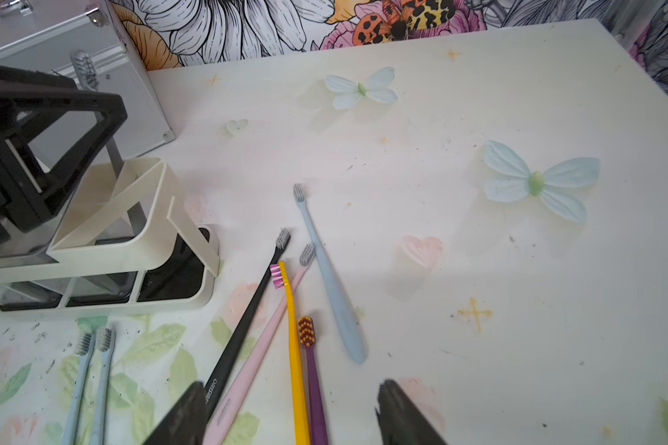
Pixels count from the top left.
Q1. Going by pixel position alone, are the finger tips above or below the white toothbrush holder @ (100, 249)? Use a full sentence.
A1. In the image, the finger tips are below the white toothbrush holder @ (100, 249).

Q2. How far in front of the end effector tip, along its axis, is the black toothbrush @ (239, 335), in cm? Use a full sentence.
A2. To be level with the black toothbrush @ (239, 335), the gripper must still advance 12.9 cm.

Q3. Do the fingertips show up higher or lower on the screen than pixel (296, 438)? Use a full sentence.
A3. The fingertips are higher in the image.

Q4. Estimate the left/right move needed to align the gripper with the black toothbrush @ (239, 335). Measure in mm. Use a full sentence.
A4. The TCP must translate sideways to align with the black toothbrush @ (239, 335), by 48 mm to the left.

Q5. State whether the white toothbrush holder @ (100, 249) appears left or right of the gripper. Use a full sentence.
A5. Horizontally, the white toothbrush holder @ (100, 249) is offset from the gripper to the left.

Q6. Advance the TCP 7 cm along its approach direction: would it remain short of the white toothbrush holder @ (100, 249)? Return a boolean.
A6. True

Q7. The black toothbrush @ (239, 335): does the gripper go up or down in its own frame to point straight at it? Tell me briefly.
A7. Move the gripper down.

